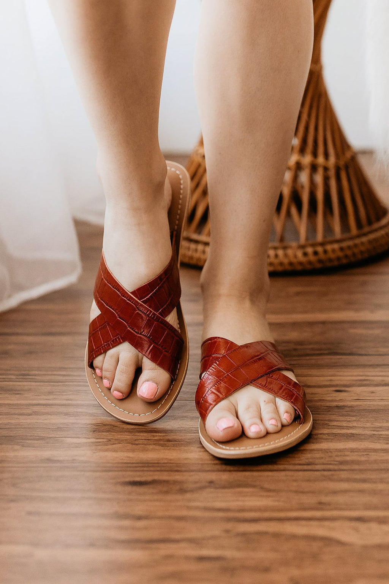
### What's the depth to the brown leather sandal at (143, 319)?
A: 27 inches B: 50 inches
A

### Any idea how wide the brown leather sandal at (143, 319) is in inches? No need to be exact.
3 inches

### What is the true length of the brown leather sandal at (143, 319), not its size in pixels?
A: 18 inches B: 9 inches
B

